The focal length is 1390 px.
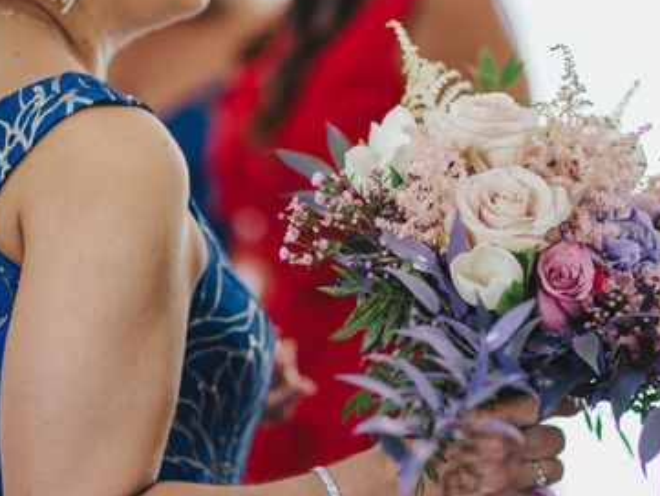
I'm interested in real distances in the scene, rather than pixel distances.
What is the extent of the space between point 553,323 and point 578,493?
1.62m

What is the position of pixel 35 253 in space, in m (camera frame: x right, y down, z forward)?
(-0.24, 0.00, 1.16)

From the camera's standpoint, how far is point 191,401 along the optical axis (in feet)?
4.59

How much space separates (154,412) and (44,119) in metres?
0.28

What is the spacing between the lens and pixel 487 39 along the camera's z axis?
2.44 meters

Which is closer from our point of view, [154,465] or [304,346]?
[154,465]

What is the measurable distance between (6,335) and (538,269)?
0.47m

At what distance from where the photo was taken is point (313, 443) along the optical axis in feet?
8.11

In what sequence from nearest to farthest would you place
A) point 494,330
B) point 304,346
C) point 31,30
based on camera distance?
1. point 494,330
2. point 31,30
3. point 304,346

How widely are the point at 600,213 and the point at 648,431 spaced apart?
0.65 ft

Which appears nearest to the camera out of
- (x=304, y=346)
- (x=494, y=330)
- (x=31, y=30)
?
(x=494, y=330)

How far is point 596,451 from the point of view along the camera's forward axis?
2659 mm

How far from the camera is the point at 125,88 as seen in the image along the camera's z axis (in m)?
3.06

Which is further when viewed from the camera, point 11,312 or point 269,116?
point 269,116

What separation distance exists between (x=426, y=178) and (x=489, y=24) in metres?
1.32

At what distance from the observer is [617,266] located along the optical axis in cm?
117

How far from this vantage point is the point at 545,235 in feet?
3.88

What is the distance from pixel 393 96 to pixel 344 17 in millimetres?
261

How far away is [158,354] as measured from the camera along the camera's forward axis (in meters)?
1.16

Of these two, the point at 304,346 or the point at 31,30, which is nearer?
the point at 31,30

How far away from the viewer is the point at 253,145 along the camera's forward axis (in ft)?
8.96

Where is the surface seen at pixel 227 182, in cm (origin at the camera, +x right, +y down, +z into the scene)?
(-21, -13, 281)

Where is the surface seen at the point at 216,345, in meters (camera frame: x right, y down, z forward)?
(-0.11, 0.10, 1.40)
